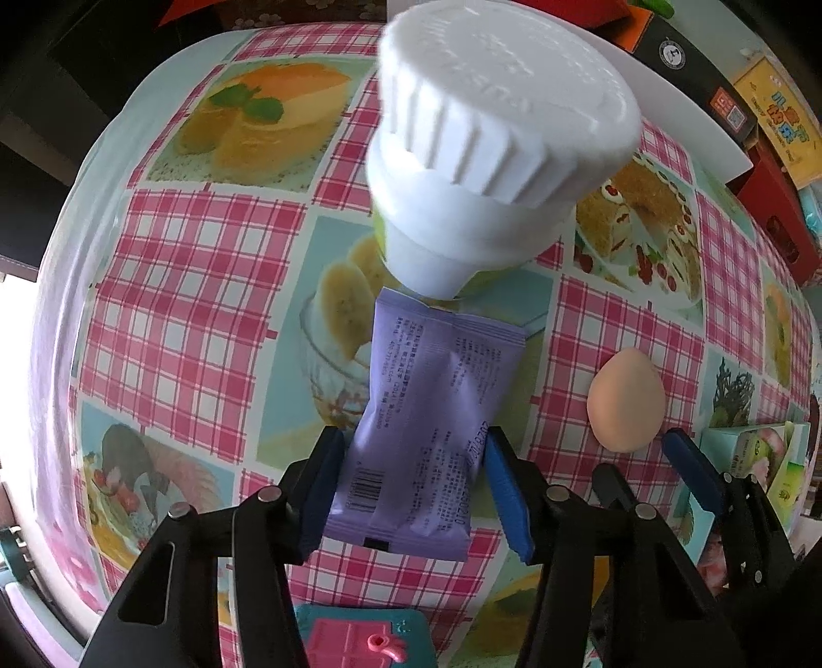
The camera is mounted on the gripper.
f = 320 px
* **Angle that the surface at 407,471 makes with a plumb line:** 80 deg
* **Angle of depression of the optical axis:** 83 deg
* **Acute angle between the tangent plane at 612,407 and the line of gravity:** 85 deg
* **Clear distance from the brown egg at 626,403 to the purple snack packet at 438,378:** 3.6 centimetres
